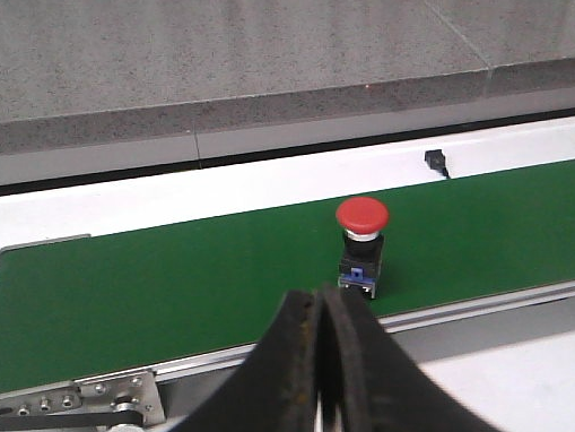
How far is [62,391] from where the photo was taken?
0.395 metres

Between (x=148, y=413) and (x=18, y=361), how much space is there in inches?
3.90

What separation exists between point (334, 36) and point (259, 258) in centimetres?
41.0

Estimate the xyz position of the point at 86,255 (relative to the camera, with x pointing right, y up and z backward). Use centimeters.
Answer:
(-17.3, -3.3, -49.1)

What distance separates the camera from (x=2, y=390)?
394 mm

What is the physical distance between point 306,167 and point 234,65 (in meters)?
0.160

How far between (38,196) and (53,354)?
312 mm

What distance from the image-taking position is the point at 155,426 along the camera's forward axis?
440mm

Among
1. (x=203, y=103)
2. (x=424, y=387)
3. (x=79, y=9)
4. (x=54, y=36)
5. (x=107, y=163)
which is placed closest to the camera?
(x=424, y=387)

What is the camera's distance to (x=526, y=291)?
432 millimetres

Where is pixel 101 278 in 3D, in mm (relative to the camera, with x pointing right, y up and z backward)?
(-153, -51, -470)

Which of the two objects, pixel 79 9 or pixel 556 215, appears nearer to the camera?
pixel 556 215

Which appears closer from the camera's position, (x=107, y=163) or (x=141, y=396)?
(x=141, y=396)

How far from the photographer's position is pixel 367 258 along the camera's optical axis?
1.343ft

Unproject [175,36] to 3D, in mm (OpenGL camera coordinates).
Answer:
(-155, 249, -776)

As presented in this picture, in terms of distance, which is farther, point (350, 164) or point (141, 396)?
point (350, 164)

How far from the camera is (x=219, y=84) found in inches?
26.15

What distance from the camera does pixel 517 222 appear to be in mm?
489

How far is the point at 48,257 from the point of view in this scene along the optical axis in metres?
0.491

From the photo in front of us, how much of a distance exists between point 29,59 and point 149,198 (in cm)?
26.1

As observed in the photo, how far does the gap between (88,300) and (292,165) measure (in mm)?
318

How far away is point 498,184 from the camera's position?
53.1 cm

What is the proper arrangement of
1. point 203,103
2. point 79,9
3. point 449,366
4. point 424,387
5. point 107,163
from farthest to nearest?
point 79,9, point 107,163, point 203,103, point 449,366, point 424,387
